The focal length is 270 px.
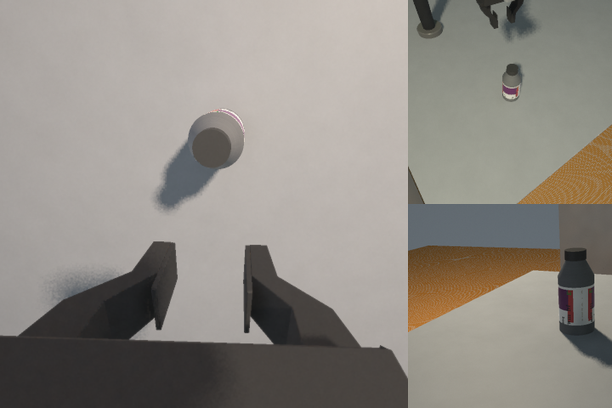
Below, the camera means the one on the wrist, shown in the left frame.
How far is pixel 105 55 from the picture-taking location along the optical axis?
310 millimetres

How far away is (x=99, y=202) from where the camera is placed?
0.379 meters

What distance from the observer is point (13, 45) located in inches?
12.64

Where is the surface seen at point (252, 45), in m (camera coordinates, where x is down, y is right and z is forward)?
(-0.168, 0.053, 0.281)

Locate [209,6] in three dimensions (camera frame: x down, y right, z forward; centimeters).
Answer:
(-20.1, 0.8, 27.6)

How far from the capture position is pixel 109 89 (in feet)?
1.058

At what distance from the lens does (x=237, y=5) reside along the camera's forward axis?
27.1cm

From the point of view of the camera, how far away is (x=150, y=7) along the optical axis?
0.285m

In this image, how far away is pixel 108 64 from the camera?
0.313 meters

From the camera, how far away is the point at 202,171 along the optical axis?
341 mm

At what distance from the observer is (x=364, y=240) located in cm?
34.3

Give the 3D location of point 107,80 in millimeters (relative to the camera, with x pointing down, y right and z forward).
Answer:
(-138, -105, 319)

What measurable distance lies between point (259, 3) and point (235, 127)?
14.4 centimetres
